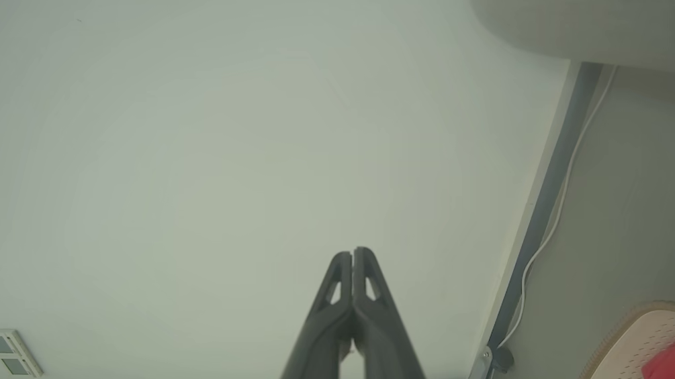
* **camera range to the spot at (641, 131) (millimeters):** 530
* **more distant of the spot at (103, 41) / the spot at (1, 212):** spot at (1, 212)
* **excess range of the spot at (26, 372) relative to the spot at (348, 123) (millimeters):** 190
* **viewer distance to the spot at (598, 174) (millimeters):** 615
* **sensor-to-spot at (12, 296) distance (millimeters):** 734
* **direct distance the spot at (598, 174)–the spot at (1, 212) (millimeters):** 1181
